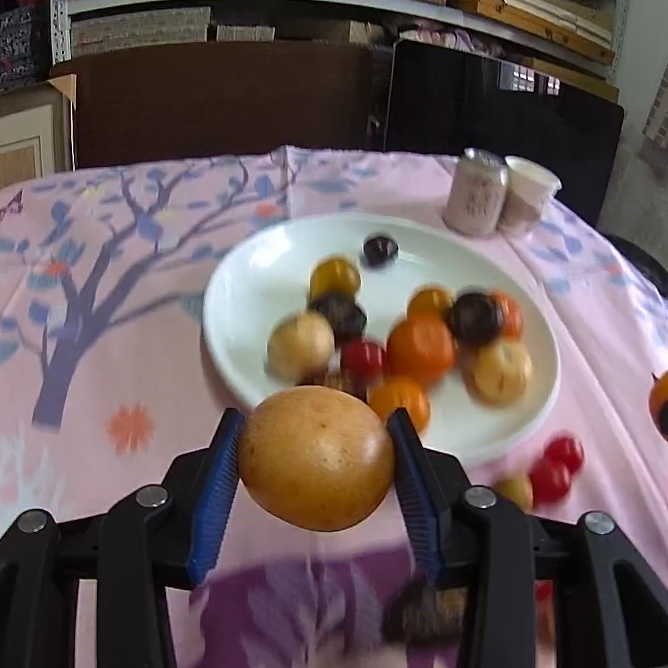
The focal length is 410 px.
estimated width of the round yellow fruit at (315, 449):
4.1 centimeters
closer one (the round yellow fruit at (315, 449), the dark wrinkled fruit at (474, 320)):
the round yellow fruit
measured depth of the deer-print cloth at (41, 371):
24.5 centimeters
